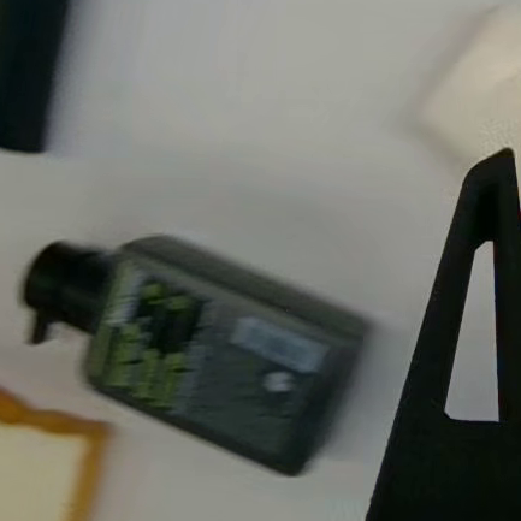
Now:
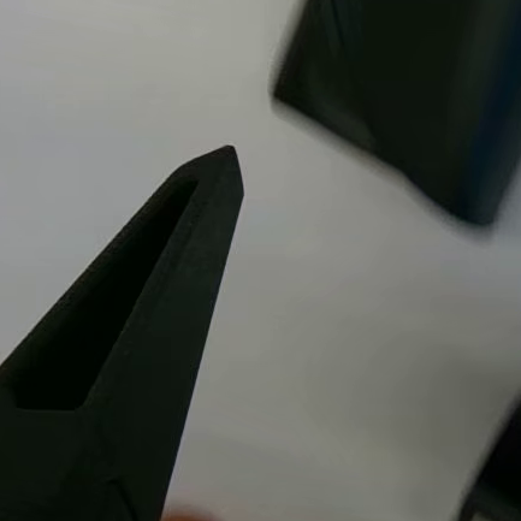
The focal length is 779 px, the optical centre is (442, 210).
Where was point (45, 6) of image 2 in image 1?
out of view
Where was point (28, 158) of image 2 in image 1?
out of view
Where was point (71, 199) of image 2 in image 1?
out of view
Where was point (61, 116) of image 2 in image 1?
out of view
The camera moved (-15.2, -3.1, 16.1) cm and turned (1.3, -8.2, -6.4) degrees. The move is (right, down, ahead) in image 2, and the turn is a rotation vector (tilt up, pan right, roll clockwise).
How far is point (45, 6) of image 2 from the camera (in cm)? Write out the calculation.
Match in image 1: out of view, so can't triangulate
Depth: about 27.9 cm
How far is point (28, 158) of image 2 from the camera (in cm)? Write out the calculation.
Match in image 1: out of view, so can't triangulate
Depth: about 27.7 cm
